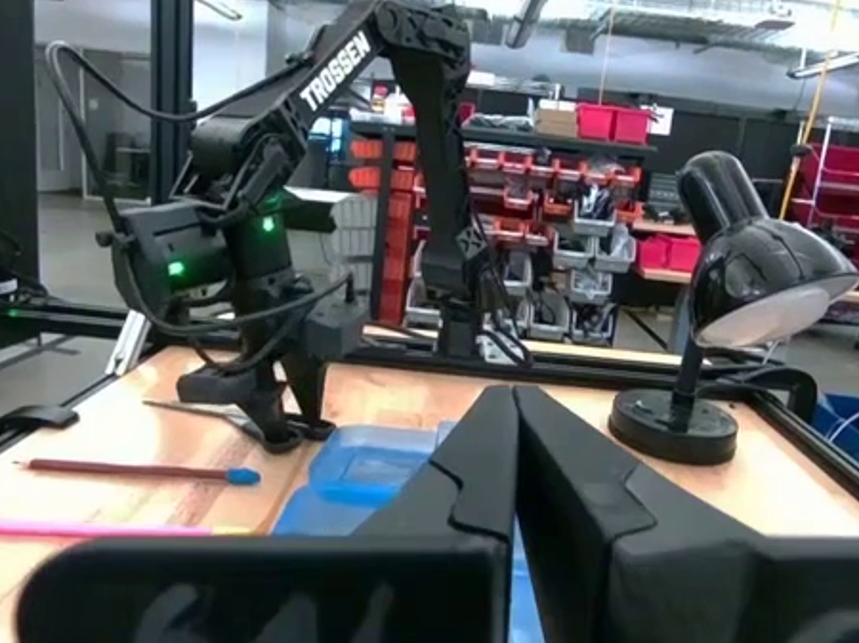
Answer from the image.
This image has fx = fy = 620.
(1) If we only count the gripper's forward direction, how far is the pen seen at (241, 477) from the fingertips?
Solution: About 11.7 inches
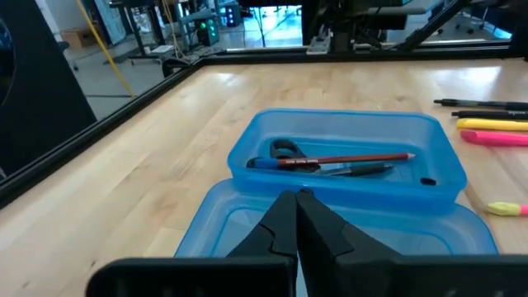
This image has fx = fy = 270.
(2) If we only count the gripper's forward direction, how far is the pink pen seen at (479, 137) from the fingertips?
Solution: About 8.3 inches
